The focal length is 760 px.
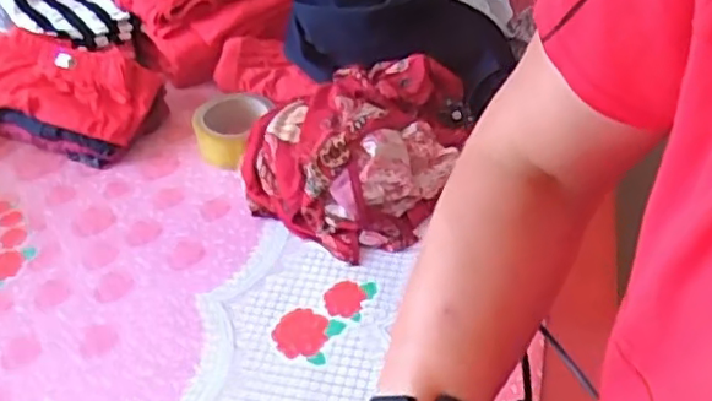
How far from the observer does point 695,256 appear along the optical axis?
0.270 m

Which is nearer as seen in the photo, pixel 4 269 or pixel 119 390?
pixel 119 390

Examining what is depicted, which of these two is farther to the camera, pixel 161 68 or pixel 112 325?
pixel 161 68

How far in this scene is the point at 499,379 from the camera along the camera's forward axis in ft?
1.287

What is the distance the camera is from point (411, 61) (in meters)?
0.894

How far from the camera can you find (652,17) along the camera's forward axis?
27.6cm

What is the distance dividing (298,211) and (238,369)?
0.188m

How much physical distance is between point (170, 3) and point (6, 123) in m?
0.245

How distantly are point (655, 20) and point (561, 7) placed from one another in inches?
1.76

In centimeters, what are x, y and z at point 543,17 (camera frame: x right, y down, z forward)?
(8.1, -7.9, 32.0)

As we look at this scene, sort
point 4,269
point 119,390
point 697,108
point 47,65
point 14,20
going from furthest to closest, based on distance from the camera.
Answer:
point 14,20 > point 47,65 > point 4,269 > point 119,390 > point 697,108

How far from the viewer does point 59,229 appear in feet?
2.750

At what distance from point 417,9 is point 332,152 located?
23.7 centimetres

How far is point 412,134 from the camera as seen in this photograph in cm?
84.5

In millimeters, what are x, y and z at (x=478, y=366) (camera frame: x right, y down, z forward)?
(62, 84, 382)

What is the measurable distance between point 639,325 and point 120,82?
0.756m

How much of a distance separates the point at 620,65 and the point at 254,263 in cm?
56.5

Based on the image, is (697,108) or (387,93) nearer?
(697,108)

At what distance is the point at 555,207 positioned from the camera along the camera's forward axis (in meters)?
0.380

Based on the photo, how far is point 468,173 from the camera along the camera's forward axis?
1.295ft

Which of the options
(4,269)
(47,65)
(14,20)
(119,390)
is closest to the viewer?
(119,390)

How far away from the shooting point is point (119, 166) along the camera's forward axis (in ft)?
2.977

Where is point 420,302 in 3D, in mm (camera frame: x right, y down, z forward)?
(33, 51, 383)
